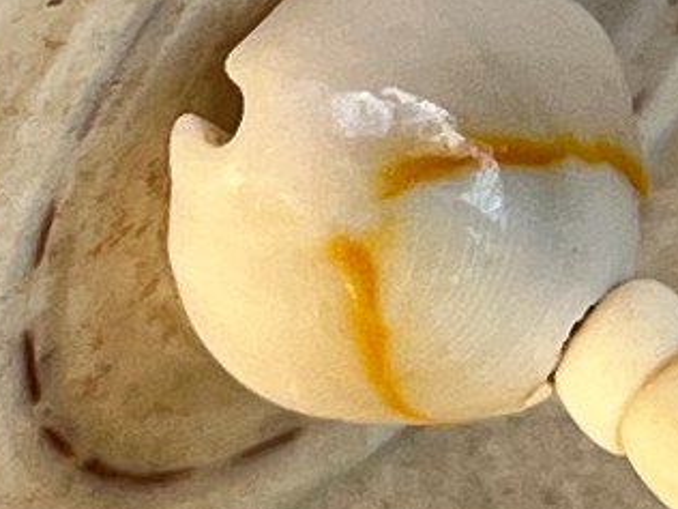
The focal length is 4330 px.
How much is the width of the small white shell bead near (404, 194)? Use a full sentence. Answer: The small white shell bead near (404, 194) has a width of 15 millimetres.
